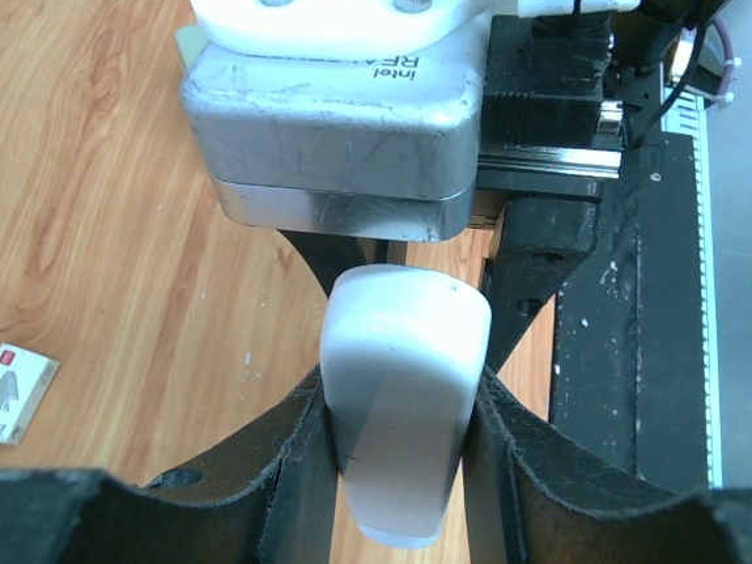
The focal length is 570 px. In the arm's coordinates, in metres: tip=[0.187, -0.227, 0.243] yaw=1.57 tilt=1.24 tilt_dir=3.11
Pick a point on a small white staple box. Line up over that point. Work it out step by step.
Small white staple box: at (3, 403)
Going straight down, the gripper lands at: (402, 370)
Offset right in the picture ≈ -0.214 m
Offset up in the picture ≈ 0.021 m (measured in the arm's xy plane; from this camera angle, the point appears below the landing spot)
Picture right, in the arm's axes = (cos(yaw), sin(yaw)) = (cos(1.57), sin(1.57)) = (0.001, 1.000)
Picture up, in the arm's axes = (-sin(yaw), cos(yaw)) = (-1.000, 0.001)
Move = offset right × picture right + offset up × picture up = -0.214 × (0.001, 1.000) + 0.021 × (-1.000, 0.001) = (-0.021, -0.214) m
New position = tip + move = (0.187, -0.227) + (-0.021, -0.214) = (0.166, -0.441) m
Distance to move = √((-0.021)² + (-0.214)²) = 0.215 m
Already lined up (within 0.02 m)? 0.215 ≥ 0.02, so no
